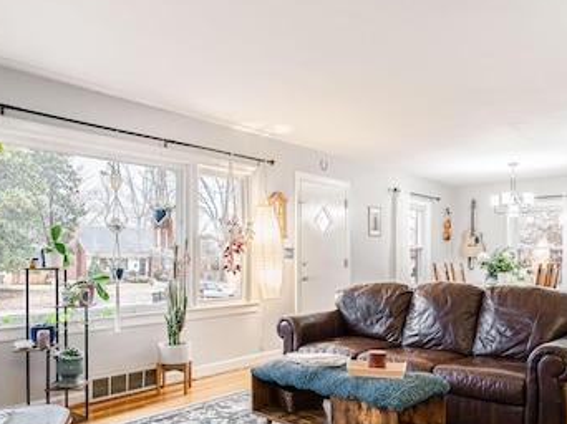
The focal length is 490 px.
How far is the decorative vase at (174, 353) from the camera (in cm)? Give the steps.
Opposite edges: (157, 353), (191, 353)
Physical size ≈ 28.0 cm
Size in the image = 191 − 157 = 34 px
Depth = focal length × physical size / size in the image = 490 × 28.0 / 34 = 403.5 cm
